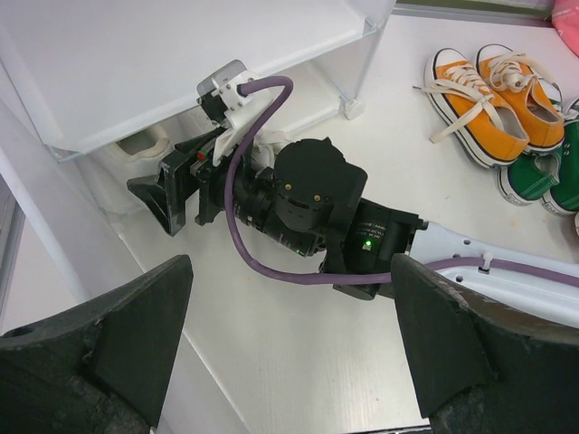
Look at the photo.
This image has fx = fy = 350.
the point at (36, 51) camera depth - 15 in
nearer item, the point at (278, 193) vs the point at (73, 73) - The point at (278, 193)
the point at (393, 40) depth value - 26 in
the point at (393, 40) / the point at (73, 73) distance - 21 in
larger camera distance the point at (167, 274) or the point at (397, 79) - The point at (397, 79)
